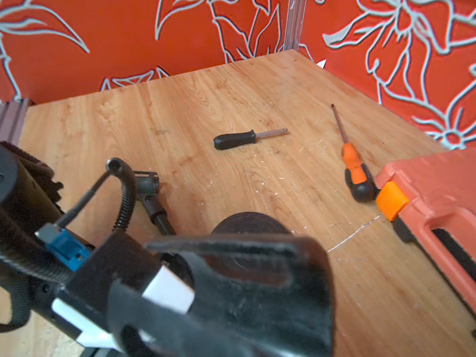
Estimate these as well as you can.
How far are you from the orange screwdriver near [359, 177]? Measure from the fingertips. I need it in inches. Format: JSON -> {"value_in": 11.8}
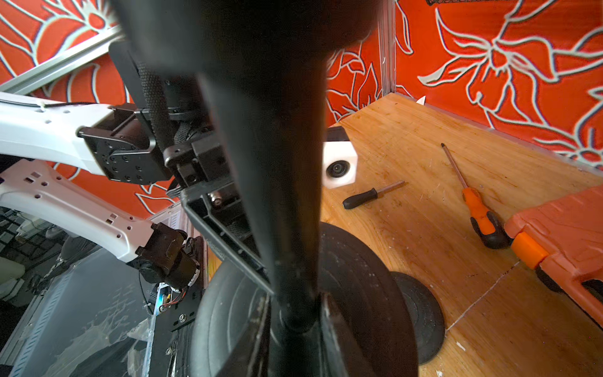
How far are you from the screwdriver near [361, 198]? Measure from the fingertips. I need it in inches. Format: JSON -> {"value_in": 15.6}
